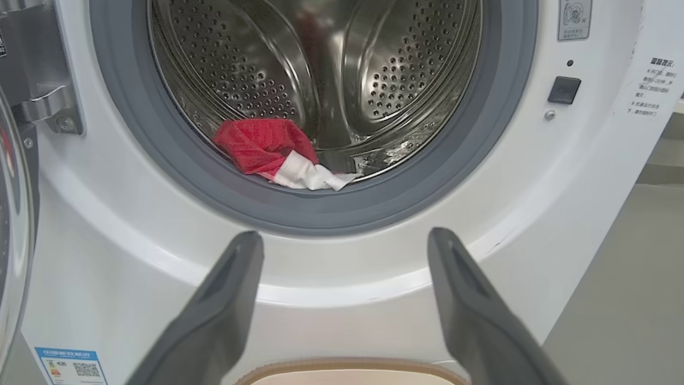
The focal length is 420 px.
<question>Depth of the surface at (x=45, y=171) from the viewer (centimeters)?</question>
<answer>About 34.1 cm</answer>
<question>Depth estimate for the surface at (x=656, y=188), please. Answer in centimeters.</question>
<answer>About 131.9 cm</answer>
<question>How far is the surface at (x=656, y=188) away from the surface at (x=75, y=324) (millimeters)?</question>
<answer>About 1578 mm</answer>
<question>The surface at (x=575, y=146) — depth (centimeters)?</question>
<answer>About 36.2 cm</answer>
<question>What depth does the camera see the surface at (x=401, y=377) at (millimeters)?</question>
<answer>About 480 mm</answer>
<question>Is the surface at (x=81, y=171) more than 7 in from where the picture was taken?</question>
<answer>Yes</answer>
